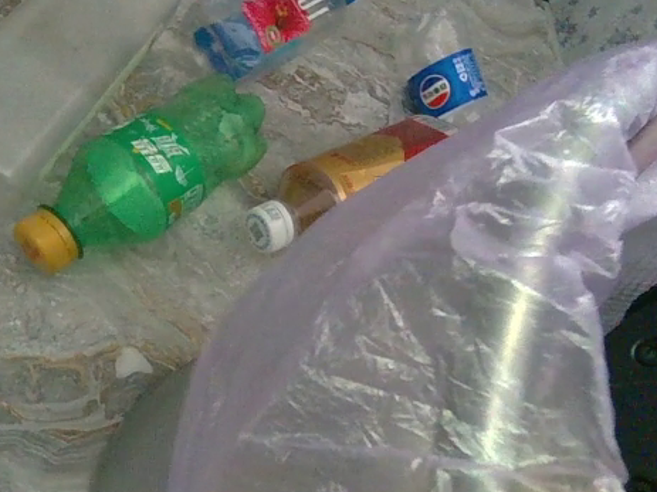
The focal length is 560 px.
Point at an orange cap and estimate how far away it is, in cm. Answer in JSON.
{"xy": [48, 241], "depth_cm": 26.8}
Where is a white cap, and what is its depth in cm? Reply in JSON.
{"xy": [271, 227], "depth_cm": 33.9}
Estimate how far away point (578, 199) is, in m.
0.07
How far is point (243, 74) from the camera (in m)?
0.37
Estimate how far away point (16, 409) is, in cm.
28.6
